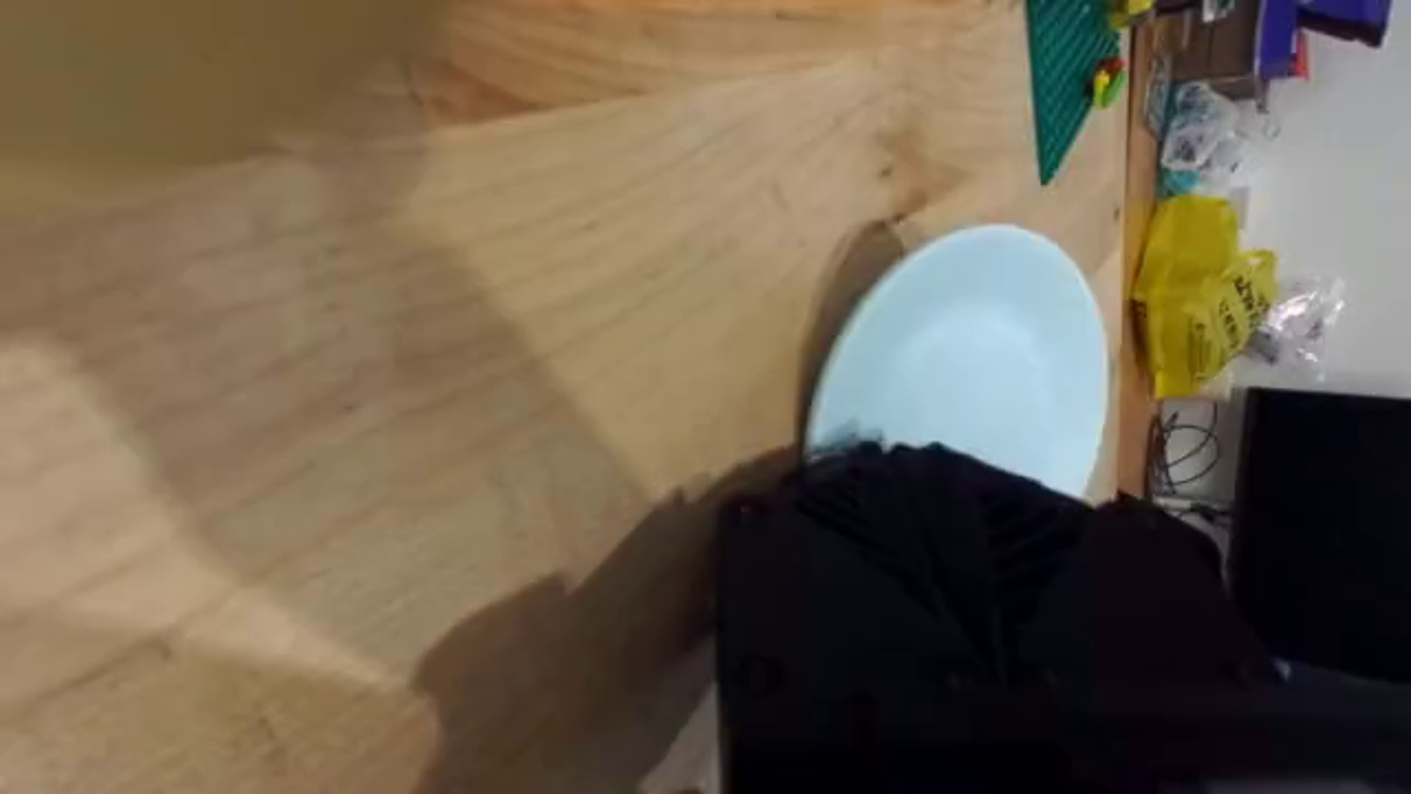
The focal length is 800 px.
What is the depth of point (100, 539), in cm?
8.0
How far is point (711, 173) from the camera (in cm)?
15.8
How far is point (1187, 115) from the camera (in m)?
1.643
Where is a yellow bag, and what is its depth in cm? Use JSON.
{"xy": [1202, 294], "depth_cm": 149.9}
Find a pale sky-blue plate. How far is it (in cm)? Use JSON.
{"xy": [966, 360], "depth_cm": 21.6}
